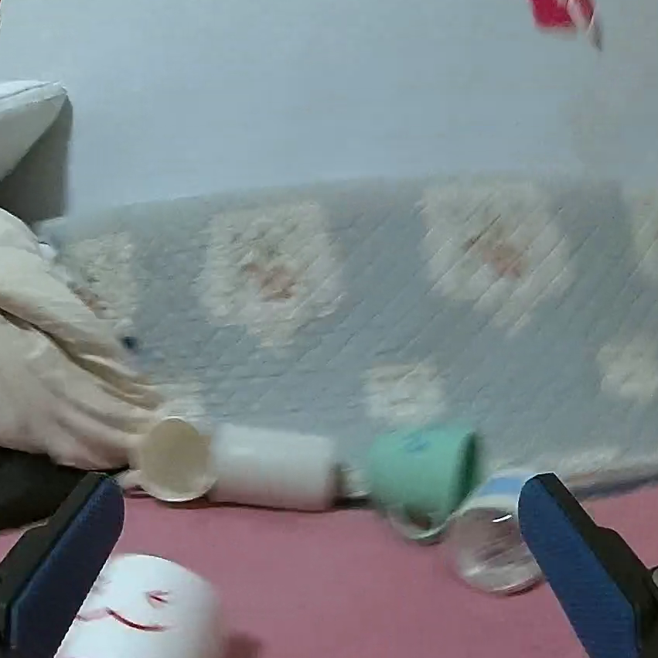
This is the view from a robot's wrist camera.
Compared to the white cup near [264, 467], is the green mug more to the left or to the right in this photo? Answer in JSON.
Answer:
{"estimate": "right"}
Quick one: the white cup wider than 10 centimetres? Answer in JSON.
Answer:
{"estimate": false}
